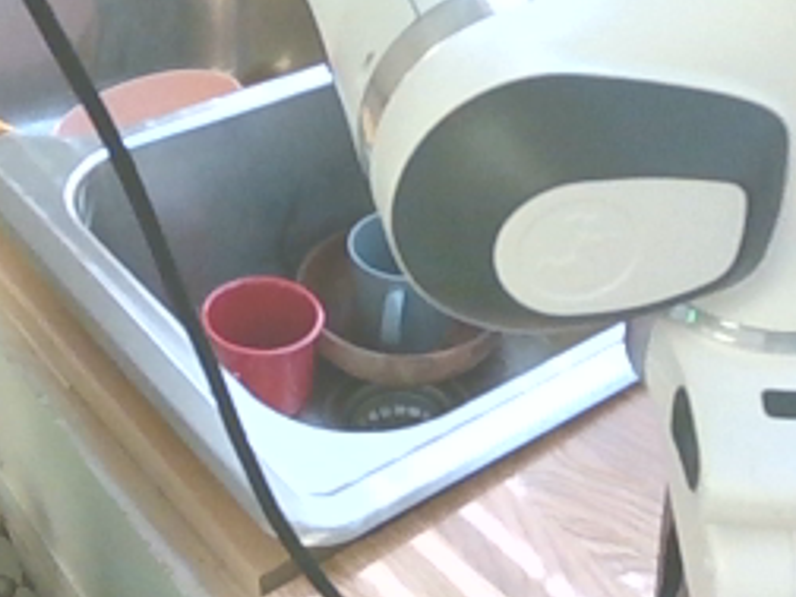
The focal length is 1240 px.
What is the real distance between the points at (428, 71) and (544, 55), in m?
0.034
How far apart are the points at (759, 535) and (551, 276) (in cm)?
11.4
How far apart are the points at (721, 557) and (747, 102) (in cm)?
14.2
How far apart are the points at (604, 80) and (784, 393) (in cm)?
12.7
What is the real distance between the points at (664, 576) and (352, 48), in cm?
28.4
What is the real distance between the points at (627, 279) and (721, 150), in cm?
4.4
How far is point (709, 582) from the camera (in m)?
0.388
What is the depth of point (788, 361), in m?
0.390
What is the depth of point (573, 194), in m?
0.324
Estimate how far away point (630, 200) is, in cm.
32.8
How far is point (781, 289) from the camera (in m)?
0.378
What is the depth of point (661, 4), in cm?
32.8
